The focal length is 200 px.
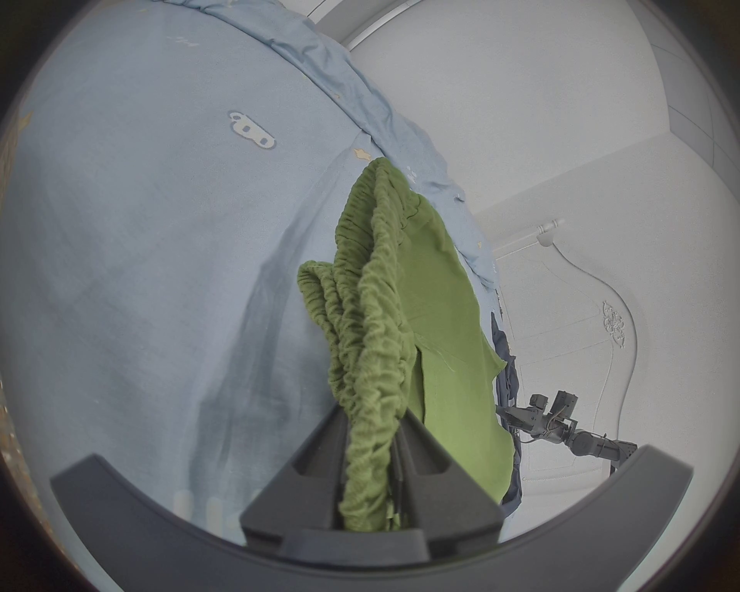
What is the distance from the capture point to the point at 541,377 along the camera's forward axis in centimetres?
70.0

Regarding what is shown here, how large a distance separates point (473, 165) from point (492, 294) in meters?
1.036

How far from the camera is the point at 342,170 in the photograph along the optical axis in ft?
0.691

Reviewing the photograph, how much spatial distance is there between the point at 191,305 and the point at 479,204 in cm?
191.1

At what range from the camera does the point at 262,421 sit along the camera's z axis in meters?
0.076

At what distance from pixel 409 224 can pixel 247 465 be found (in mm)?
145

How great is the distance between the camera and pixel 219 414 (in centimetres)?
6.3

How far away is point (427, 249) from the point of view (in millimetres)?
130

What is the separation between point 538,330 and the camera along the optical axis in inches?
31.70

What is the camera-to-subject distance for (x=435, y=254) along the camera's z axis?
13.5 centimetres

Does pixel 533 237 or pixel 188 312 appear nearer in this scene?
pixel 188 312

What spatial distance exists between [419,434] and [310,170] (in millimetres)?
210

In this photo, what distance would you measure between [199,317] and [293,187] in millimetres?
121

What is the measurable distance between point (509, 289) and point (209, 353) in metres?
1.288

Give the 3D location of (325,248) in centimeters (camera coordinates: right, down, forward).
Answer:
(-3.4, -3.7, 14.9)

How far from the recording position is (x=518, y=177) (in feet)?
3.978

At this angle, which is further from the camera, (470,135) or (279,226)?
(470,135)

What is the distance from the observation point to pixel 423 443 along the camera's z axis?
0.193ft

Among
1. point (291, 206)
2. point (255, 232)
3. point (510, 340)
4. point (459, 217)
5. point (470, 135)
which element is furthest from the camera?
point (470, 135)

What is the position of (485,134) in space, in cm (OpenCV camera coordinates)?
(79.1, -111.5, 101.7)

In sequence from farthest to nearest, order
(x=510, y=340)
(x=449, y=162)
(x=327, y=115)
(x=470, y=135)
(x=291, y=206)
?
(x=449, y=162) → (x=470, y=135) → (x=510, y=340) → (x=327, y=115) → (x=291, y=206)

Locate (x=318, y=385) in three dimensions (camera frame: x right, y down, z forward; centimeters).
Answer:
(-3.0, 5.1, 10.7)
